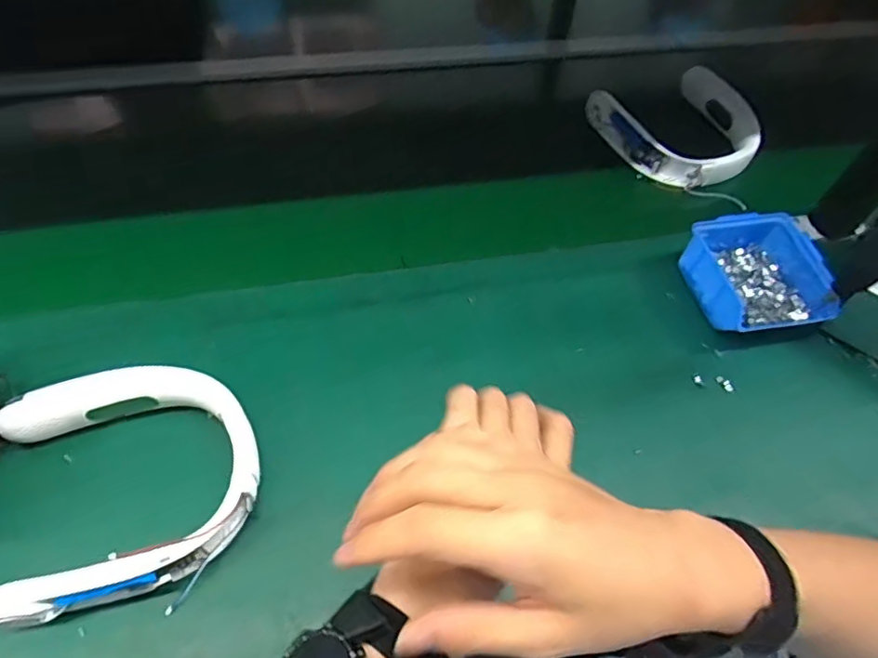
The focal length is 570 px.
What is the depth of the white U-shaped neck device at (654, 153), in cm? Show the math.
Edges: (589, 124), (760, 124)
Actual size: about 24.7 cm
Apparent size = 760 - 589 = 171 px
Distance from the camera = focal length * actual size / apparent size = 570 * 24.7 / 171 = 82.3 cm
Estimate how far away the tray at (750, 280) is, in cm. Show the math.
Edges: (680, 272), (830, 272)
Actual size: about 17.1 cm
Apparent size = 830 - 680 = 150 px
Distance from the camera = focal length * actual size / apparent size = 570 * 17.1 / 150 = 65.0 cm
